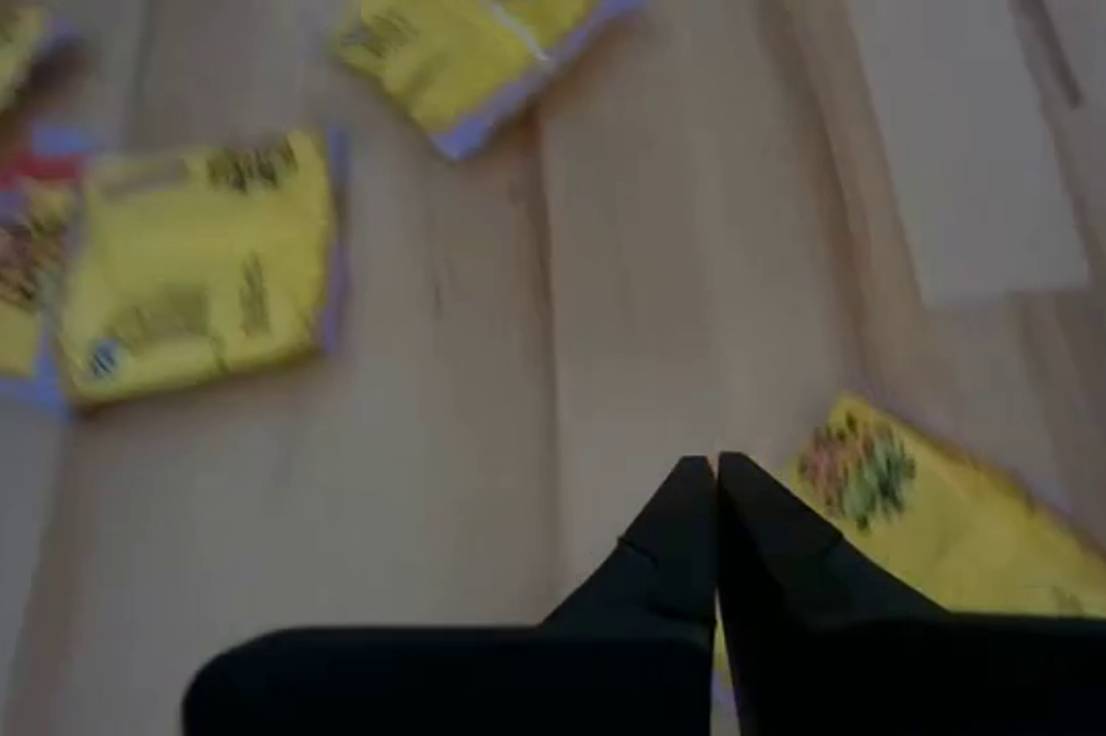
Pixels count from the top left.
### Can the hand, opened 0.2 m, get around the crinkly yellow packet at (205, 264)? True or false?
true

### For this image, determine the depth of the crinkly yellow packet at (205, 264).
Maybe 0.175 m.

